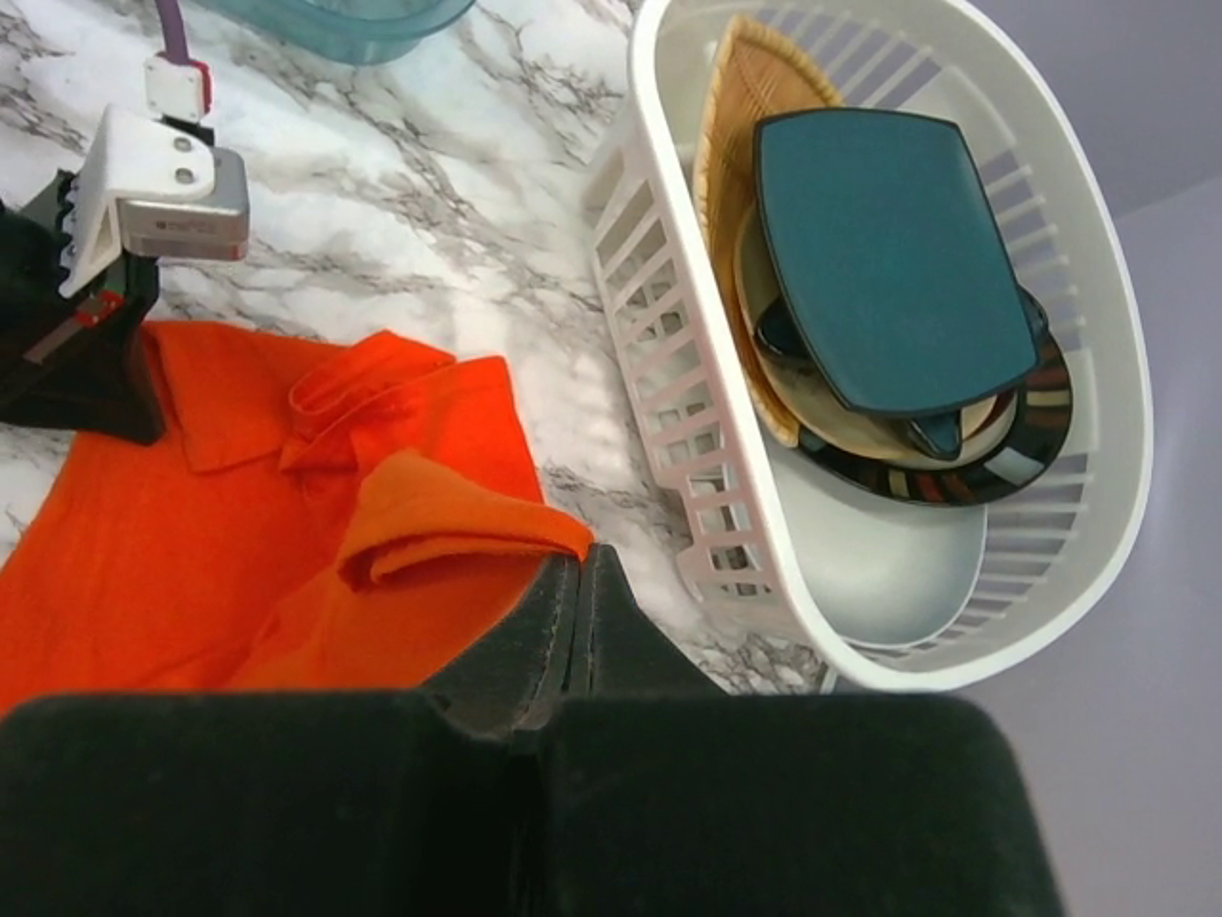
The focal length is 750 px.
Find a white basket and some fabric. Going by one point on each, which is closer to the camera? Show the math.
White basket: pixel (913, 56), depth ≈ 48.5 cm
Fabric: pixel (316, 543), depth ≈ 41.3 cm
Compare the depths: 41.3 < 48.5
Closer to the camera: fabric
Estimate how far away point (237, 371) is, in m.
0.41
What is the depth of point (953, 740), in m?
0.03
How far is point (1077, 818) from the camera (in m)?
0.41
